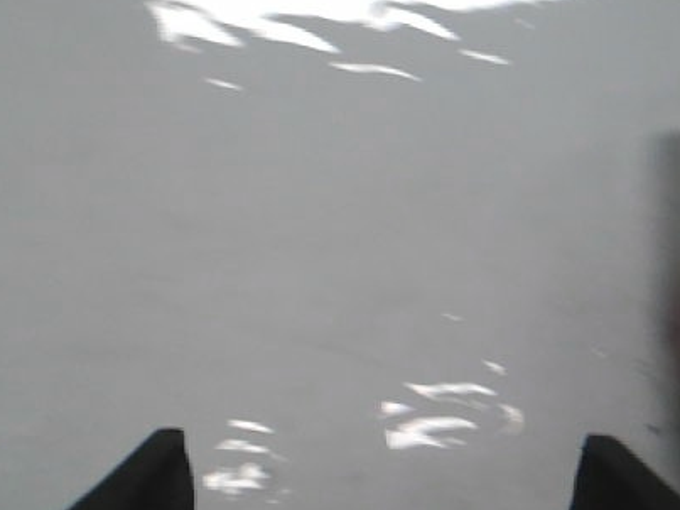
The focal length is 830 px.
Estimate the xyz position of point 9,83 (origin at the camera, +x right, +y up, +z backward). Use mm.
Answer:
(-70, 36, -182)

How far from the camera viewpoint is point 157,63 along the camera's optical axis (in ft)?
0.620

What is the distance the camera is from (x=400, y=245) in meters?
0.193

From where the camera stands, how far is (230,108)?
0.190 meters

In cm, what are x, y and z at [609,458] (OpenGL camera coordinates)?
(3.4, -2.5, -10.3)

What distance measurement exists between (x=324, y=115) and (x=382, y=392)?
0.214 feet

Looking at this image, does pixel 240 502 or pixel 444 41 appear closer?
pixel 240 502

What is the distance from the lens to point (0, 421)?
0.171 meters

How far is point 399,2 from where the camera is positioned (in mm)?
203

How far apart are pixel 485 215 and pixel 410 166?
0.85 inches

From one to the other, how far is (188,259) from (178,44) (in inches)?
1.93

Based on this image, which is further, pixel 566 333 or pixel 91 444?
pixel 566 333

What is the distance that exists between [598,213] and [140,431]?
119 millimetres

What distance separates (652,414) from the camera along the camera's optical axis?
198mm

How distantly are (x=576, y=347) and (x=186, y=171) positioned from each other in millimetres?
100

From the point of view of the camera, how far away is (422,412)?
0.616 feet

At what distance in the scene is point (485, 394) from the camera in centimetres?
19.1

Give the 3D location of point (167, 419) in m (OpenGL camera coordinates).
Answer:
(-0.036, -0.034, -0.177)

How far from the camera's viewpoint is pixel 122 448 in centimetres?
17.4
